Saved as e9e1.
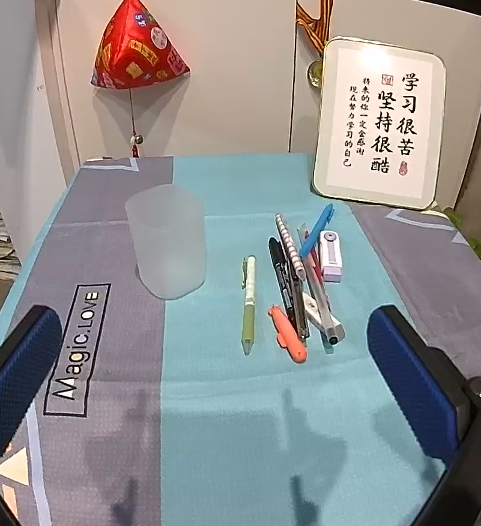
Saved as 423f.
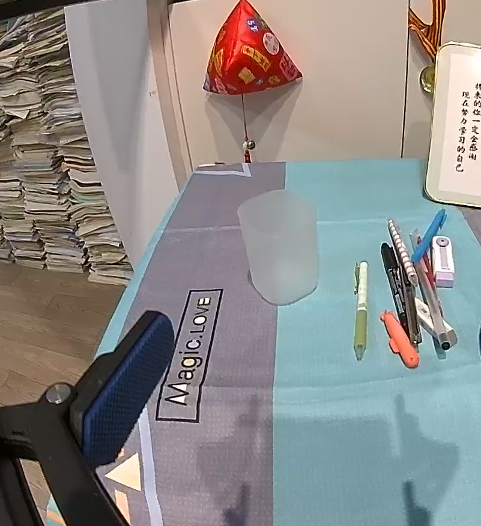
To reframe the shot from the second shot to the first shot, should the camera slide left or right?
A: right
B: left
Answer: A: right
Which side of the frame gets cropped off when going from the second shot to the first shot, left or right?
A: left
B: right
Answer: A: left
